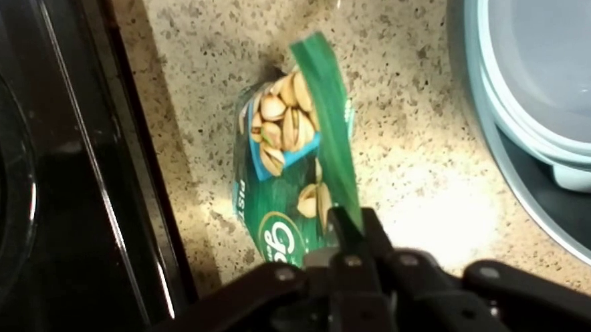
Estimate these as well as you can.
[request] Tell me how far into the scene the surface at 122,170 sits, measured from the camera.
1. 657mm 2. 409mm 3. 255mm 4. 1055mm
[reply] 3. 255mm
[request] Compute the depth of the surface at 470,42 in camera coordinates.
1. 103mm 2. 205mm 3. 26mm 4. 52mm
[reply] 2. 205mm
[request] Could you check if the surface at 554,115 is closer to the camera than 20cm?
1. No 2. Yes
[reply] 1. No
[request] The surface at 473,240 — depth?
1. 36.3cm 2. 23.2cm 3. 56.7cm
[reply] 1. 36.3cm
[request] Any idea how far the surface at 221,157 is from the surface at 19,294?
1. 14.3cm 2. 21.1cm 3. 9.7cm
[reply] 1. 14.3cm
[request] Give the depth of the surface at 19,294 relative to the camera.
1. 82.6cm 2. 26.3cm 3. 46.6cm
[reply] 2. 26.3cm
